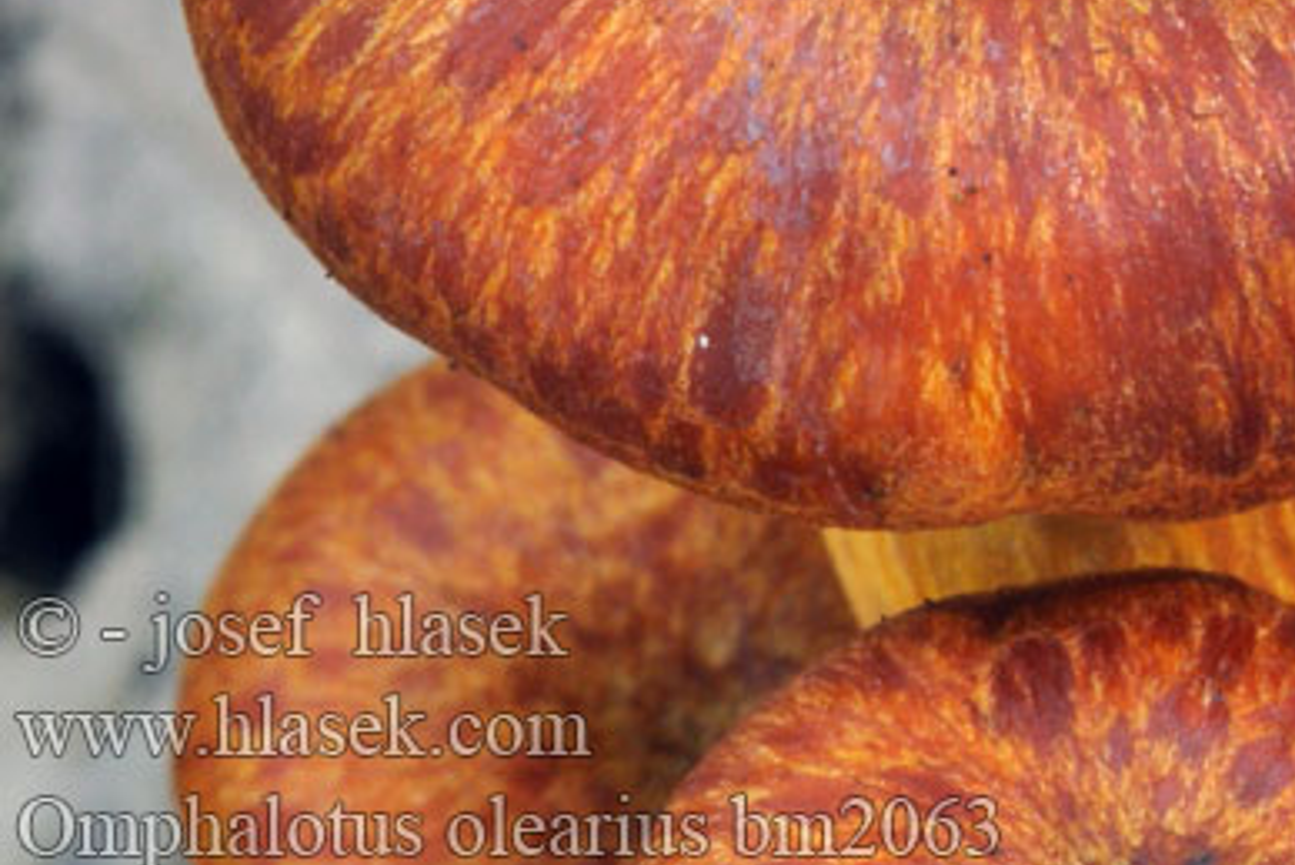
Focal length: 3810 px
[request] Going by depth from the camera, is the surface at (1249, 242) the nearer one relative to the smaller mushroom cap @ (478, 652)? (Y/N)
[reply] Y.
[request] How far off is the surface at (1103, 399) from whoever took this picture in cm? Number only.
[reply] 15.3
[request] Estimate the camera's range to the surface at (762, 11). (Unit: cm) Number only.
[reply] 15.3
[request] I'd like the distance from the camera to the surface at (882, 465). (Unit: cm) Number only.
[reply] 15.4
